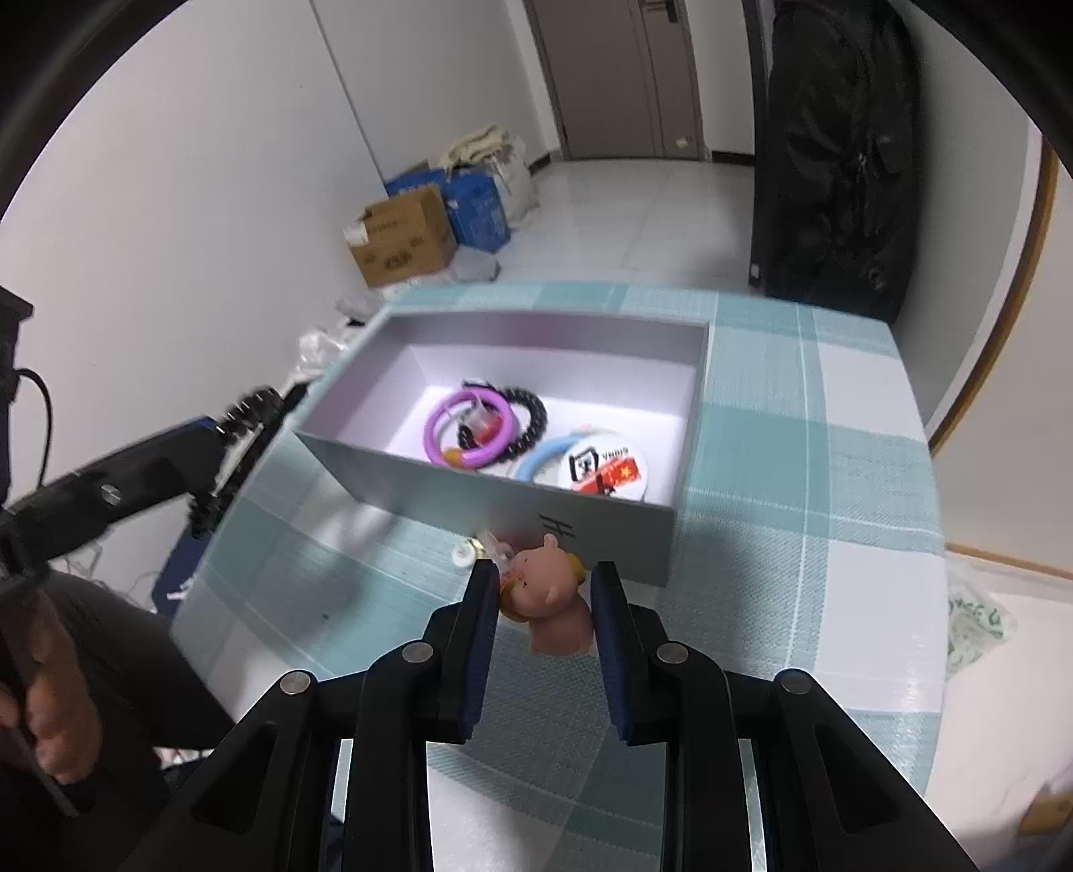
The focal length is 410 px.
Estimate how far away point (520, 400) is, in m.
0.235
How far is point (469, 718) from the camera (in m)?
0.068
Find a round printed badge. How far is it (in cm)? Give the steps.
Position in the image: (605, 464)
Opposite edges: (562, 457), (647, 470)
Size in the image = sqrt((647 - 562)^2 + (470 - 457)^2) = 86 px
True size ≈ 4.0 cm
Depth = focal length * true size / size in the image = 410 * 4.0 / 86 = 19.1 cm
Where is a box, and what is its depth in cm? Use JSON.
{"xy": [631, 376], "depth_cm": 20.3}
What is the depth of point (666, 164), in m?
1.732
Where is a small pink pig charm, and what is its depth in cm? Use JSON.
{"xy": [538, 588], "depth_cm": 10.8}
